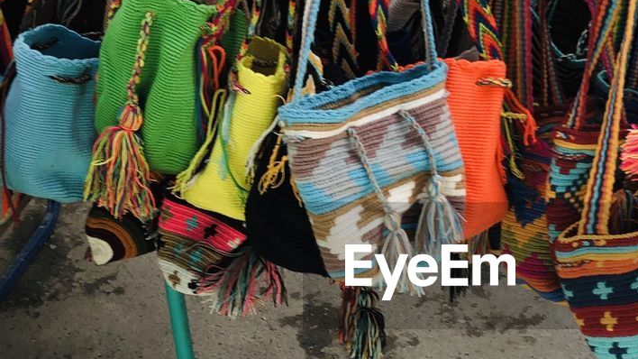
Query: How far from the camera would you say the orange crochet bag at (x=480, y=138) is?
Result: Around 5.3ft.
Query: How far off is the yellow crochet bag at (x=237, y=132) from whoever took this picture?
Result: 5.2ft.
Query: For the log: distance between the green crochet bag at (x=149, y=93) and the multicolored tassel at (x=123, y=151)?
Result: Best guess: 0.2ft.
Query: Tell me the distance from the viewpoint to the hanging bag handle at (x=618, y=78).
Result: That's 5.1ft.
Query: I'd like to know the distance between the spot at (x=31, y=156) and the yellow crochet bag at (x=237, y=132).
Result: Roughly 0.9ft in a straight line.
Query: Determine the distance from the orange crochet bag at (x=480, y=138) to the hanging bag handle at (x=618, y=78).
Result: 0.5ft
Query: What depth does the camera see the green crochet bag at (x=149, y=93) at?
Result: Close to 5.3ft.
